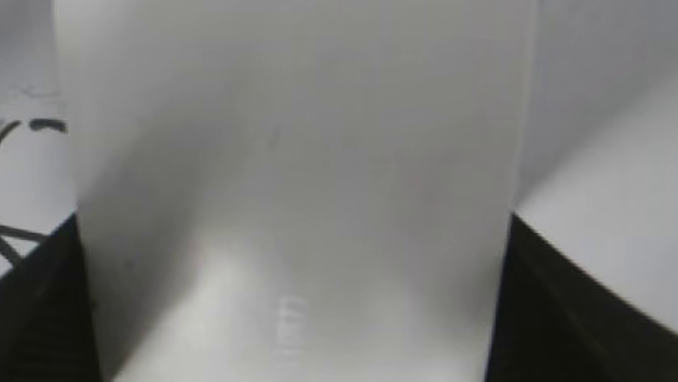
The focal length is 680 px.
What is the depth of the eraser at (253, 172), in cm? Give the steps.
Physical span: about 6.2 cm
Edge pixels: (75, 172), (515, 172)
Span in the image = 515 - 75 = 440 px
Depth = focal length * physical span / span in the image = 680 * 6.2 / 440 = 9.6 cm
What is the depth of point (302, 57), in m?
0.091
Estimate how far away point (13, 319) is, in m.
0.081
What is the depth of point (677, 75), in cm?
12.2
